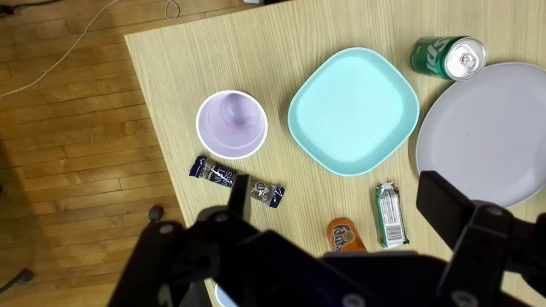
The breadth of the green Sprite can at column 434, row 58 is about 5.7 cm.
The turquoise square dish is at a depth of 52.1 cm.
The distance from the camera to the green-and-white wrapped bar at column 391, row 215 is 55.1 cm.
